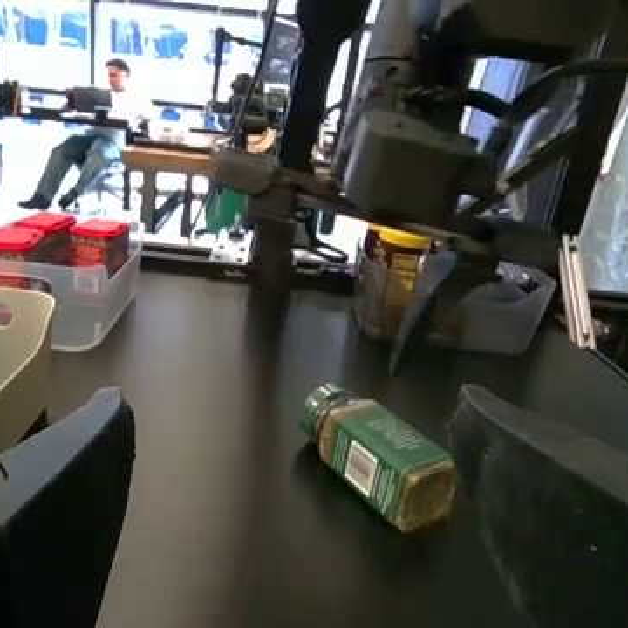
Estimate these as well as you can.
How far does the camera sit from the jar in centimeters?
Answer:
~33.7 centimetres.
What does the jar measure lengthwise in centimeters?
Answer:
~11.1 centimetres.
Does the jar surpass 4.1 centimetres in width? (yes/no)
Answer:
Yes.
